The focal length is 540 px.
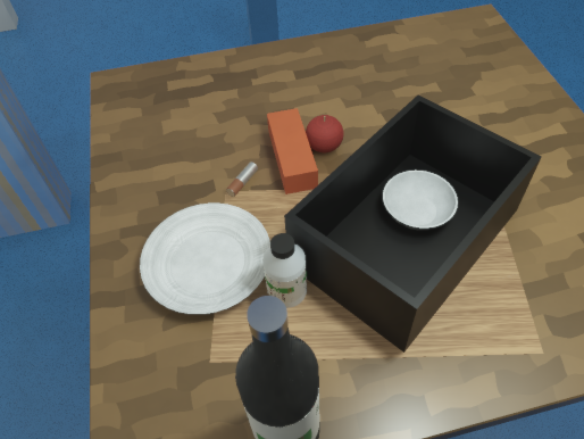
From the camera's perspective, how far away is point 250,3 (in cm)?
227.8

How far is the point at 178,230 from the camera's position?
0.81 m

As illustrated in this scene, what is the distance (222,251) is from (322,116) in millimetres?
278

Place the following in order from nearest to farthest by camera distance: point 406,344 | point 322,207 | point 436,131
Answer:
point 406,344 < point 322,207 < point 436,131

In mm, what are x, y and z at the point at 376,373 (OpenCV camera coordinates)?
(106, 193, 681)

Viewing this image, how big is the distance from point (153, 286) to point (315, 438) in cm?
30.0

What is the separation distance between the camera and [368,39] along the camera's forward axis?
1.09 meters

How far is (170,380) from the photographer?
2.259 ft

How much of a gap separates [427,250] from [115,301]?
1.469 feet

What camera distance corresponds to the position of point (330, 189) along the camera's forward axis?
72.3cm

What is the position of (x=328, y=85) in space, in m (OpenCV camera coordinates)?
(0.070, -0.253, 1.012)

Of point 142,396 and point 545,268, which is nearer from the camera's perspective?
point 142,396

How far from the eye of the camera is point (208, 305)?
2.395 ft

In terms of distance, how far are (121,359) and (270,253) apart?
241mm

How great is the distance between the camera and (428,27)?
3.640 ft

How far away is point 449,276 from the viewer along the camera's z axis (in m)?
0.65

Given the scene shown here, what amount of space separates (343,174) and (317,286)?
15.9 cm

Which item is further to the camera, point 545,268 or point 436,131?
point 436,131

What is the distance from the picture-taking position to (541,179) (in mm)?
855

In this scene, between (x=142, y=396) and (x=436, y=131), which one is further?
(x=436, y=131)

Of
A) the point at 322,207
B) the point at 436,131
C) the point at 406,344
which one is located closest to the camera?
the point at 406,344

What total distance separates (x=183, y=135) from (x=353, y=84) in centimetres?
33.3

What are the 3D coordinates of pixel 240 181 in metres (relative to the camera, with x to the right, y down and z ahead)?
(-0.082, -0.060, 0.857)
